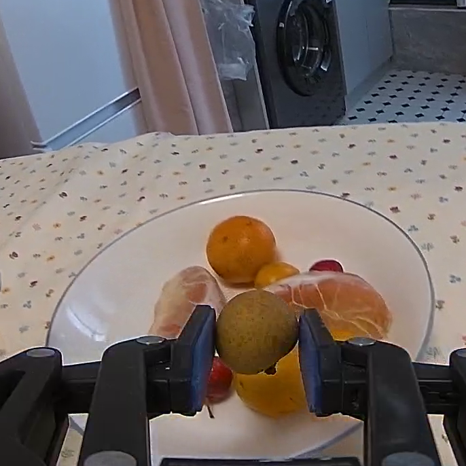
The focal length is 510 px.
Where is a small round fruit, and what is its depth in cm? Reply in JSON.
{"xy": [240, 246], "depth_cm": 29.5}
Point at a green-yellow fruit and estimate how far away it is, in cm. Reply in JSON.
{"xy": [255, 326], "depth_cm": 13.2}
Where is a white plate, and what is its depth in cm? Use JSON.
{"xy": [108, 305], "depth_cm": 29.2}
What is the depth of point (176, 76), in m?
1.288
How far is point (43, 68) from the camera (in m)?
1.019
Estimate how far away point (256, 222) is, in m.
0.304
